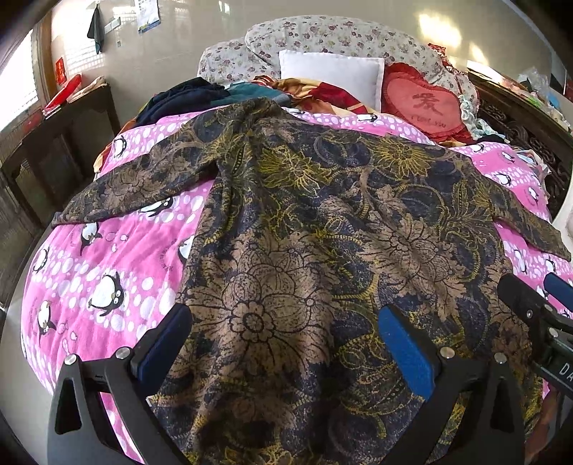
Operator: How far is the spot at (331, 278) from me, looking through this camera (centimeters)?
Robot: 18.7
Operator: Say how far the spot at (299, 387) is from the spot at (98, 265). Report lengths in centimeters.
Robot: 24.8
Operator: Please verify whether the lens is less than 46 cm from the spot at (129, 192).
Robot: yes
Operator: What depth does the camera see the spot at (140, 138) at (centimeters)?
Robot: 31.5
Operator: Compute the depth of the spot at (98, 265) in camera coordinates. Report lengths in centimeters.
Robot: 18.9
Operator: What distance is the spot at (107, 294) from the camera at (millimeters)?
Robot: 166
